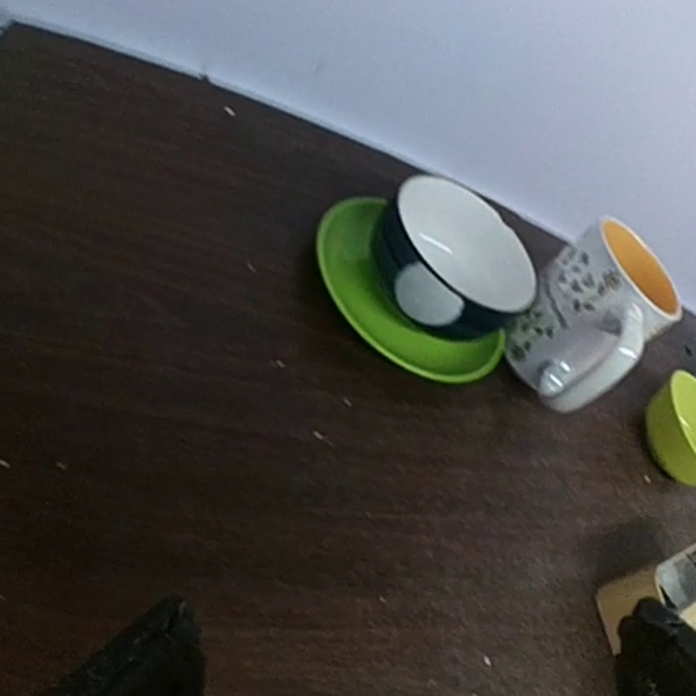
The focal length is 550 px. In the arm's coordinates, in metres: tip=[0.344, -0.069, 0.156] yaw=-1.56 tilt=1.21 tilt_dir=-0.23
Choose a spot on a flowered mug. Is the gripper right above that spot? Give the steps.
Flowered mug: at (607, 297)
Going straight down, the gripper lands at: (218, 679)
Offset right in the picture ≈ 0.174 m
Offset up in the picture ≈ 0.225 m
Picture right, in the arm's axes = (cos(yaw), sin(yaw)) = (cos(-1.56), sin(-1.56)) = (0.011, -1.000)
Picture up, in the arm's axes = (-sin(yaw), cos(yaw)) = (1.000, 0.011)
Move = offset right * picture right + offset up * picture up = 0.174 * (0.011, -1.000) + 0.225 * (1.000, 0.011) = (0.227, -0.172) m
Target = tip + move = (0.344, -0.069) + (0.227, -0.172) = (0.571, -0.241) m
Length of the move = sqrt(0.227^2 + (-0.172)^2) = 0.285 m
Lined up (within 0.02 m)? 0.285 >= 0.02, so no
